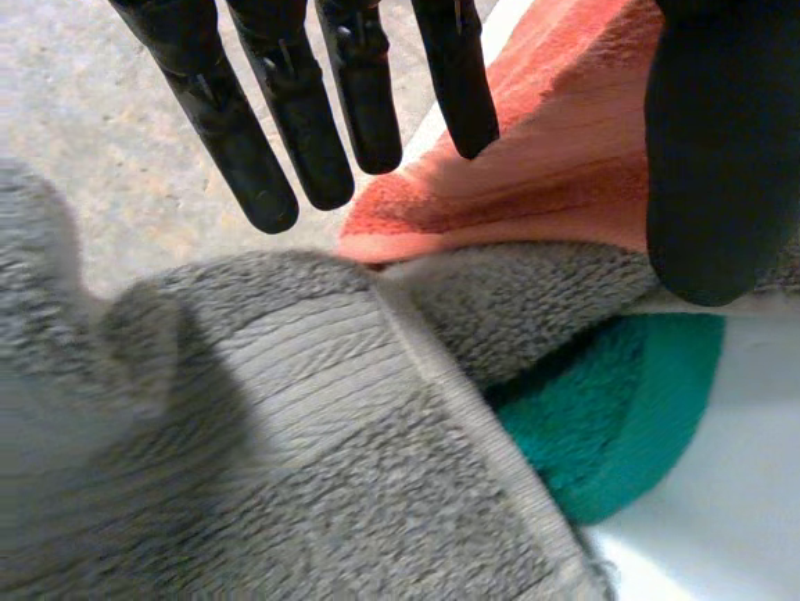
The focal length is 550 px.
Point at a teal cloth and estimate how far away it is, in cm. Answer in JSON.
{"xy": [605, 414], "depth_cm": 12.3}
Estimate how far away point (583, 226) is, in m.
0.137
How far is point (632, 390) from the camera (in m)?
0.125
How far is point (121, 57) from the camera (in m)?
0.495
